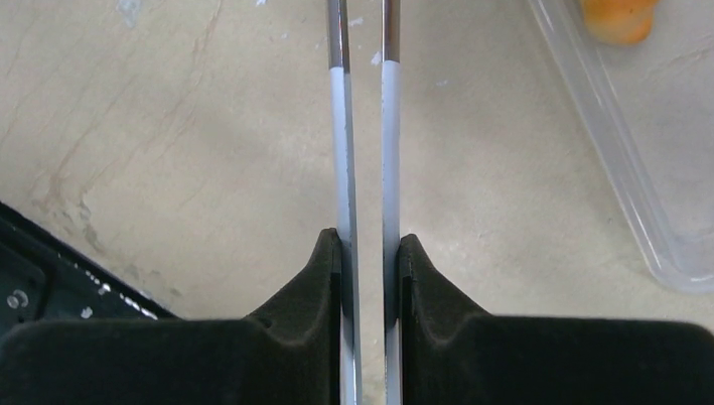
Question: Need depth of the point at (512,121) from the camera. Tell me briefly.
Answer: Close to 22.4 cm.

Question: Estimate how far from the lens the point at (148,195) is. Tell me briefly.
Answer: That's 29.7 cm.

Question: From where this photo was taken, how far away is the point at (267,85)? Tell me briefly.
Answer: 25.2 cm, roughly.

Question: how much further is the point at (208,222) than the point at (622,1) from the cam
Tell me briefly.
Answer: About 12.4 cm further away.

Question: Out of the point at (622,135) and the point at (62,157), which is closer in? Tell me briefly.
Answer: Closer: the point at (622,135)

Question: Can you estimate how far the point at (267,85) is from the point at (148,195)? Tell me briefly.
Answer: 11.8 cm or so.

